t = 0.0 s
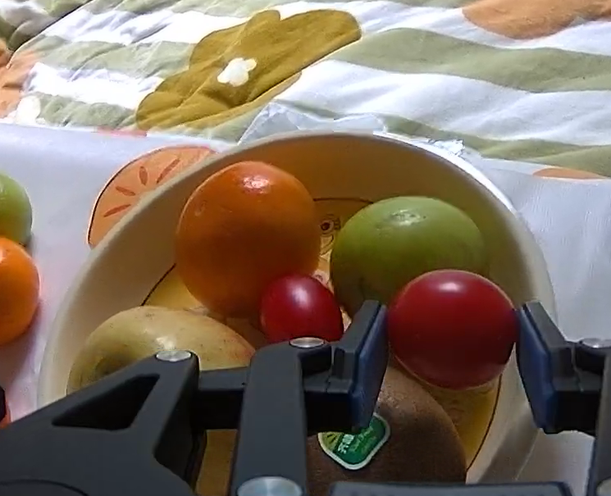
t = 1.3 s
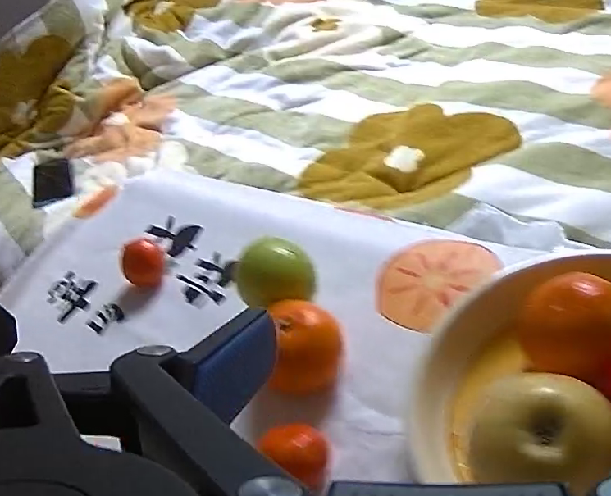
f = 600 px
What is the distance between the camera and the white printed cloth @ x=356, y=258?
About 0.442 m.
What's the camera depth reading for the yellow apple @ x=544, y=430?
Close to 0.240 m.
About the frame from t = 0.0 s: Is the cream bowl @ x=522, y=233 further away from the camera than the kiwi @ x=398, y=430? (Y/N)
Y.
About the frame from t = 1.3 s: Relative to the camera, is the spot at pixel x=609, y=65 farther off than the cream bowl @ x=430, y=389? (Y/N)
Y.
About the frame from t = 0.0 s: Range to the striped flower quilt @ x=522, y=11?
0.623 m.
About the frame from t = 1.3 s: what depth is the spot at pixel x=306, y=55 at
It's 1.125 m away.
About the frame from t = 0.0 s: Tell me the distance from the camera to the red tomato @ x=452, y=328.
Its depth is about 0.130 m.
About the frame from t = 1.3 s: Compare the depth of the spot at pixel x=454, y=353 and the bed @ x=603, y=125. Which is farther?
The bed @ x=603, y=125 is more distant.
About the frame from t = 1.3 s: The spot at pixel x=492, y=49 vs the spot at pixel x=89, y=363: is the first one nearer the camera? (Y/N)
N.
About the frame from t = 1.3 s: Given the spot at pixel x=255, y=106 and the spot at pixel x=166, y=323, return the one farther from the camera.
That's the spot at pixel x=255, y=106.
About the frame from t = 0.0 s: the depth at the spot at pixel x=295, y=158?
Estimated at 0.272 m.
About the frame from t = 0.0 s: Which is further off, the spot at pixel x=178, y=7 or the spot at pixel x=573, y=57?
Looks like the spot at pixel x=178, y=7.
